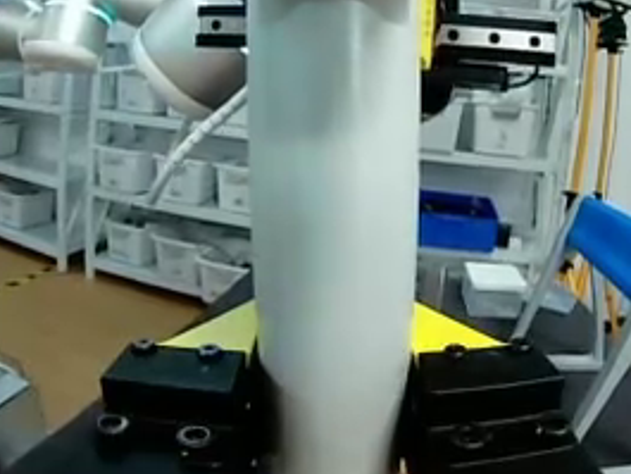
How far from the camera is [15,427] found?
108.0cm

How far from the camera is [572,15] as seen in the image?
1.820 meters

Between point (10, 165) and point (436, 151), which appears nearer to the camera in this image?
point (436, 151)

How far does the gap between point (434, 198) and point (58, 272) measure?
2155 millimetres

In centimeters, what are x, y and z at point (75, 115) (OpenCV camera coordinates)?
(-142.3, -64.8, 265.4)

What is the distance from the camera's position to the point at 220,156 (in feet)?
8.947

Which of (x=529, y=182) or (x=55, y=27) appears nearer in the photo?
(x=55, y=27)

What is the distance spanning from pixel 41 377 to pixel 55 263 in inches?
49.60

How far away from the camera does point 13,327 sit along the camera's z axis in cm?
200.1

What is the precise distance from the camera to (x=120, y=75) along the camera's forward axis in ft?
8.085

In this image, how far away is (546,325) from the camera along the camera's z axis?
839 millimetres

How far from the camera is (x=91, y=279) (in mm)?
2682

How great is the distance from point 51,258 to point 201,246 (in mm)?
1143

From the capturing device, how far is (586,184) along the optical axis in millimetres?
2405

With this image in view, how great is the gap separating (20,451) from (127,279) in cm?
173.2

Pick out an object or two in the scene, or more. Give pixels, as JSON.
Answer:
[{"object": "pipette", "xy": [339, 110]}]

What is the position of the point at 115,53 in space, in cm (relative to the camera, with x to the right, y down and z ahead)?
(-121.1, -103.7, 268.0)

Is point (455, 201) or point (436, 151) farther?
point (455, 201)
